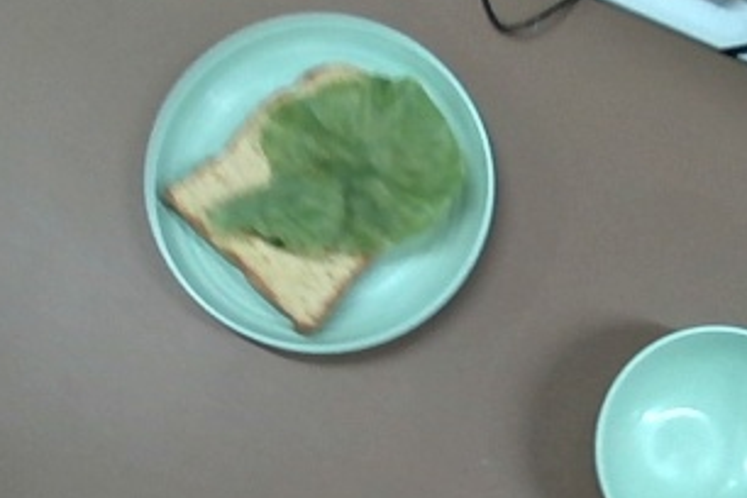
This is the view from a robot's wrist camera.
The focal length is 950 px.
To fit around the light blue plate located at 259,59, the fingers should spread 20cm.
